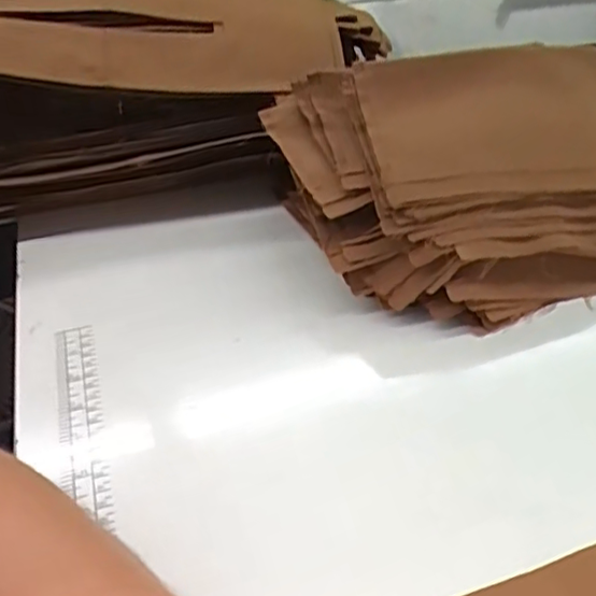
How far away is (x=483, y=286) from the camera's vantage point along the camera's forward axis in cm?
40.7

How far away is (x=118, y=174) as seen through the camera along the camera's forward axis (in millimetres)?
515

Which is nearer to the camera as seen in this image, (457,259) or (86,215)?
(457,259)

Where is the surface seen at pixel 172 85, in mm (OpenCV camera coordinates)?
(-97, -164, 539)

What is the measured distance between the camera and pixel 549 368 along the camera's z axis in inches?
16.15

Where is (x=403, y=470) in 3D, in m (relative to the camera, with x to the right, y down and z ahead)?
(0.069, 0.112, 0.423)

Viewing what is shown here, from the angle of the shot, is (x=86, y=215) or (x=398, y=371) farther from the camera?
(x=86, y=215)

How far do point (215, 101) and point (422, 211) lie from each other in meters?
0.21

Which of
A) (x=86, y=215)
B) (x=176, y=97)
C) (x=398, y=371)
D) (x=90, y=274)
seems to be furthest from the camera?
(x=86, y=215)

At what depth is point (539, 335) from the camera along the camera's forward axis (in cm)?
41.6

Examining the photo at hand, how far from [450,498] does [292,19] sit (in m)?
0.42

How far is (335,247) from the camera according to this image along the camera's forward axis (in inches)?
17.07

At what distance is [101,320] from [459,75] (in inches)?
11.37

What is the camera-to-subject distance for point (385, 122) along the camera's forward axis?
43.6 centimetres

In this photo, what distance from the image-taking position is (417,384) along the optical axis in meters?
0.40

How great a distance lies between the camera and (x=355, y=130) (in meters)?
0.45

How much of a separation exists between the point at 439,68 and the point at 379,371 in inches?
8.29

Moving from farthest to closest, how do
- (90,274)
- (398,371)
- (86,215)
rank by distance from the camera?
(86,215) → (90,274) → (398,371)

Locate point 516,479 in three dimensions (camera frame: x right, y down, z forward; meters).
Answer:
(0.142, 0.118, 0.420)

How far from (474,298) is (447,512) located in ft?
0.47

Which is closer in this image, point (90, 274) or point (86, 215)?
point (90, 274)

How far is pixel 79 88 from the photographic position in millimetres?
517

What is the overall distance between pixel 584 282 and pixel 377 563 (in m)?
0.23
